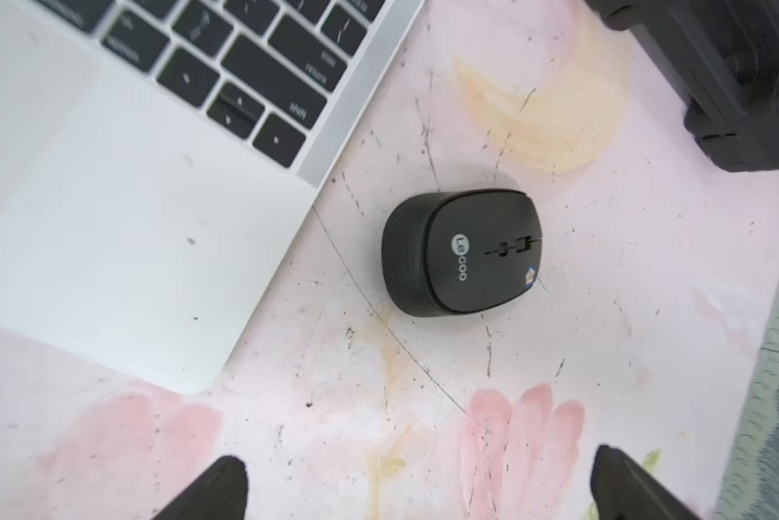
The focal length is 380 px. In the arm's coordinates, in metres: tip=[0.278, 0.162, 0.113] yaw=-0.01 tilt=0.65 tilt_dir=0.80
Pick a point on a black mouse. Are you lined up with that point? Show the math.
Black mouse: at (461, 251)
Spot straight below the gripper: (323, 364)
Error right in the image ≈ 0.058 m
Error up in the image ≈ 0.053 m
Image right, in the arm's axes = (cos(yaw), sin(yaw)) = (cos(-0.01), sin(-0.01)) = (1.000, -0.010)
Image up, in the arm's axes = (-sin(yaw), cos(yaw)) = (0.010, 1.000)
Move = error right × image right + error up × image up = 0.058 × (1.000, -0.010) + 0.053 × (0.010, 1.000) = (0.059, 0.052) m
Goal = tip + move = (0.278, 0.162) + (0.059, 0.052) = (0.337, 0.214) m
Length of the move = √(0.059² + 0.052²) = 0.079 m
Lined up (within 0.02 m)? 0.079 ≥ 0.02, so no
